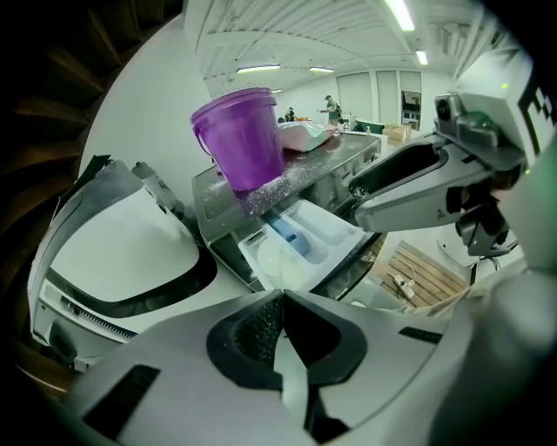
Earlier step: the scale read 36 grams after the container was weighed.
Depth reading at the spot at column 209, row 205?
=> About 261 millimeters
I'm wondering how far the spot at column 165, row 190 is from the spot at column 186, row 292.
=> About 969 millimeters
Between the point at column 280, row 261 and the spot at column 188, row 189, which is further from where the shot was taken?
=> The spot at column 188, row 189
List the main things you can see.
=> I can see a purple bucket, a metal worktop, an open drawer with a white tray, a blue item in the tray, robot parts, ceiling lights and people in the background.
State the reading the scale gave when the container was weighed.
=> The scale read 36 grams.
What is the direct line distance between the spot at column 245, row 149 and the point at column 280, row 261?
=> About 194 millimeters
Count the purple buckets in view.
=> Just one
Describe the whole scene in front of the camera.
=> A wide, rounded view shows robot equipment around a metal worktop in a bright white room with ceiling lights. A purple bucket stands on the worktop, which has pale specks scattered over it, and an open drawer below holds a white tray with something blue inside. People can be seen in the background.
